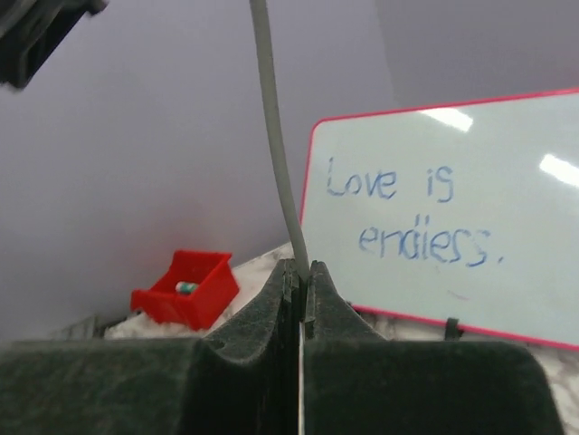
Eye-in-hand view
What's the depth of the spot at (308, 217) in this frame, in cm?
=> 64.7
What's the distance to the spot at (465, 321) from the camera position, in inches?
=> 18.6
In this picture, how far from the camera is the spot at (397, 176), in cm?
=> 56.1
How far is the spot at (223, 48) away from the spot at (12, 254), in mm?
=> 515
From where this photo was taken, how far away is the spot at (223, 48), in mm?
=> 704
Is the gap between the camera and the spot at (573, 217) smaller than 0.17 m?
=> No
